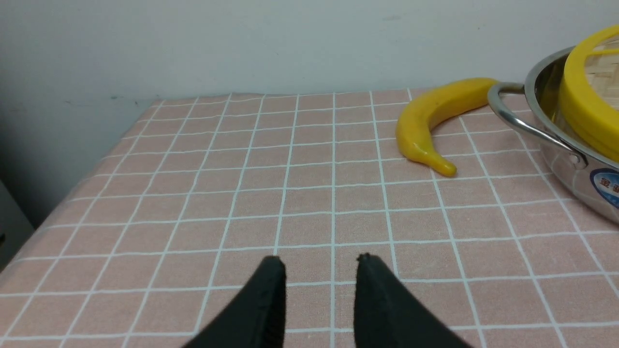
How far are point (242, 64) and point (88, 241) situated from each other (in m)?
0.30

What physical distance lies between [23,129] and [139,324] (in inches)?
20.81

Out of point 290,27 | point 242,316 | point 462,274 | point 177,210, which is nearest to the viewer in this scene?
point 242,316

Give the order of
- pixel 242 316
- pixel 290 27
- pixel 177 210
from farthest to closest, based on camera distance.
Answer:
1. pixel 290 27
2. pixel 177 210
3. pixel 242 316

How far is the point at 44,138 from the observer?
68.7 centimetres

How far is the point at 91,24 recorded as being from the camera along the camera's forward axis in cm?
56.5

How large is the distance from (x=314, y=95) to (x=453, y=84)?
16.8 centimetres

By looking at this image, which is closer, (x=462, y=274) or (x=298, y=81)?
(x=462, y=274)

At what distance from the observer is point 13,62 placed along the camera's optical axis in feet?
2.00

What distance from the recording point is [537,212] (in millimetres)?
352

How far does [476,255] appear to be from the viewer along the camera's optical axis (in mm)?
323

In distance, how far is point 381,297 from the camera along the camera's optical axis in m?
0.09

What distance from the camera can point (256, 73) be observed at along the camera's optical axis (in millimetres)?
584

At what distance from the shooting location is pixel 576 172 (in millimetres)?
319

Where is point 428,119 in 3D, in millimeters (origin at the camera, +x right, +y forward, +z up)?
(119, 445, 61)

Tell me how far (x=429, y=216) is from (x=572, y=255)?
10.3 cm

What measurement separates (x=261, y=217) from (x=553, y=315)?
0.23 m

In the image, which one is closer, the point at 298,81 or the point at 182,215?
the point at 182,215

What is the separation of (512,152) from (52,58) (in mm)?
591

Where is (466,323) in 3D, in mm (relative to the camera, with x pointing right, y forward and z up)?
(99, 281, -92)

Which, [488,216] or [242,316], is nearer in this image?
[242,316]

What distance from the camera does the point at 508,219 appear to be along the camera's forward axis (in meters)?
0.35

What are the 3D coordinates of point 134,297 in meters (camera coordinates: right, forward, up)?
(-0.132, 0.325, -0.087)
